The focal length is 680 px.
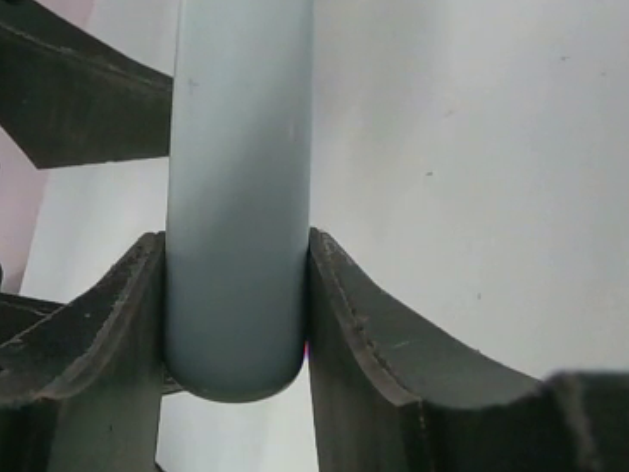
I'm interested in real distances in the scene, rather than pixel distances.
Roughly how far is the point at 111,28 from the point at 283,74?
15.57 inches

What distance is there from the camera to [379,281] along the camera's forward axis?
312 millimetres

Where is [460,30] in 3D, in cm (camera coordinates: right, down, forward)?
(6.3, -9.0, 29.4)

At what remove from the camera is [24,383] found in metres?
0.07

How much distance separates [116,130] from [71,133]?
1.5 centimetres

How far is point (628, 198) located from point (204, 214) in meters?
0.18

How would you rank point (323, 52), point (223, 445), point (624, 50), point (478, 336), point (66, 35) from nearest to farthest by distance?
point (66, 35) → point (624, 50) → point (478, 336) → point (323, 52) → point (223, 445)

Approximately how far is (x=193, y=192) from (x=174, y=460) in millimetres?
304

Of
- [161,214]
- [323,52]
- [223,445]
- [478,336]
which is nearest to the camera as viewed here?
[478,336]

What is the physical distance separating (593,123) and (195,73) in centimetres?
17.9

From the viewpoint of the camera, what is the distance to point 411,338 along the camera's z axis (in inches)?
3.58

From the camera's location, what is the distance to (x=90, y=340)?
0.285 ft

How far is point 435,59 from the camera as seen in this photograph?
0.30 m

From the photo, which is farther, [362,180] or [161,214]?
[161,214]

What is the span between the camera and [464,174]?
0.29m

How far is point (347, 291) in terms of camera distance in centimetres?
10.9

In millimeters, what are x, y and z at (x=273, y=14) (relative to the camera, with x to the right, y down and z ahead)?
(-8, -45, 132)

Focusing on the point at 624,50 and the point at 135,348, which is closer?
the point at 135,348

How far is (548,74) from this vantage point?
0.882 feet

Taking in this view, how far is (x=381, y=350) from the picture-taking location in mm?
86

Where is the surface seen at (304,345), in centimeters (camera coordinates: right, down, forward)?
(-0.2, 2.2, 13.7)

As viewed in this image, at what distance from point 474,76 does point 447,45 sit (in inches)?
0.83

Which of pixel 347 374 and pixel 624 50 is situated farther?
pixel 624 50
